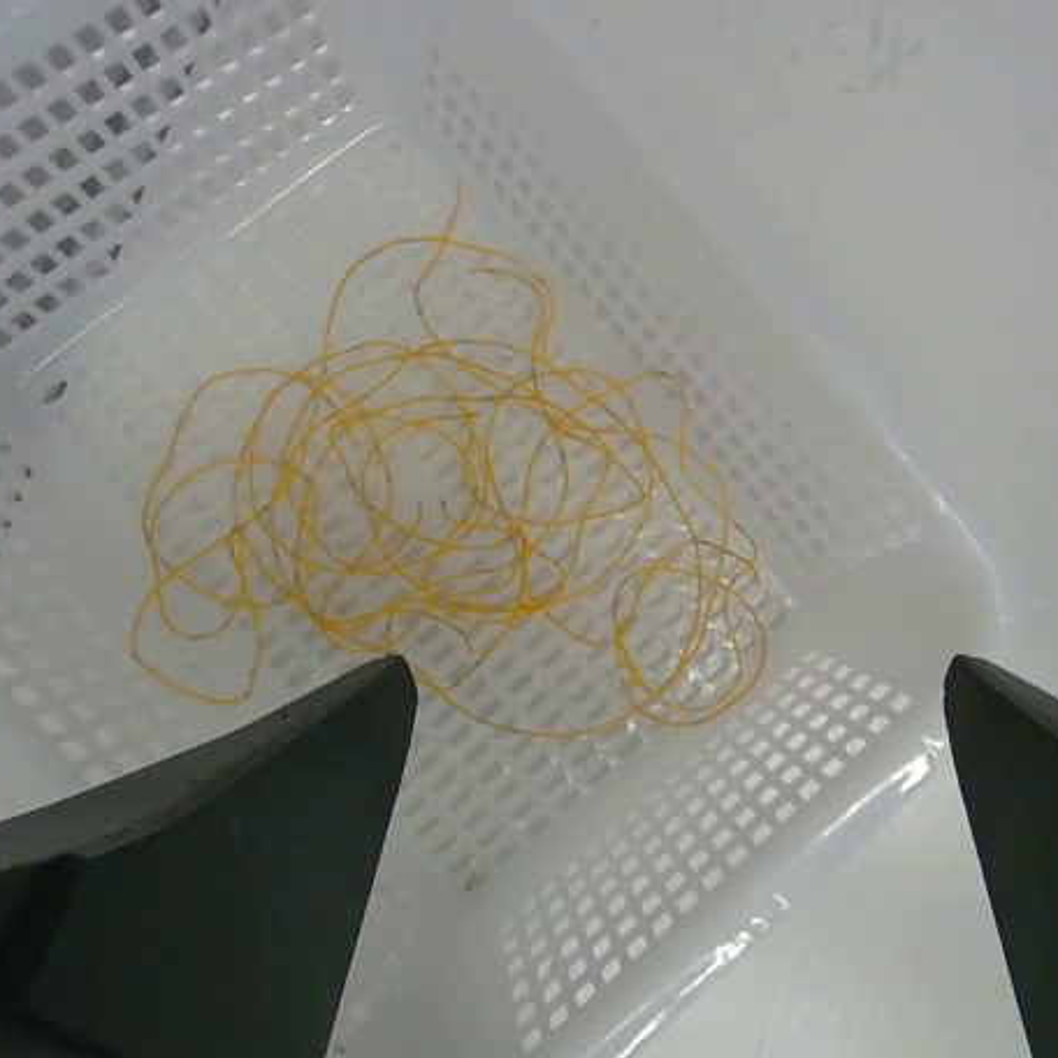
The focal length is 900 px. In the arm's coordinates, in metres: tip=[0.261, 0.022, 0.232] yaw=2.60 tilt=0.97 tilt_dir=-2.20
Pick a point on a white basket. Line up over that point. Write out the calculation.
White basket: at (165, 172)
Going straight down, the gripper lands at: (584, 662)
Gap right in the picture ≈ -0.152 m
Gap up in the picture ≈ 0.177 m
Picture right, in the arm's axes = (cos(yaw), sin(yaw)) = (cos(2.60), sin(2.60)) = (-0.857, 0.516)
Picture up, in the arm's axes = (-sin(yaw), cos(yaw)) = (-0.516, -0.857)
Move = gap right × picture right + gap up × picture up = -0.152 × (-0.857, 0.516) + 0.177 × (-0.516, -0.857) = (0.039, -0.230) m
Goal = tip + move = (0.261, 0.022) + (0.039, -0.230) = (0.300, -0.208) m
Distance to move = √(0.039² + (-0.230)²) = 0.233 m
Lined up already (within 0.02 m)? 0.233 ≥ 0.02, so no
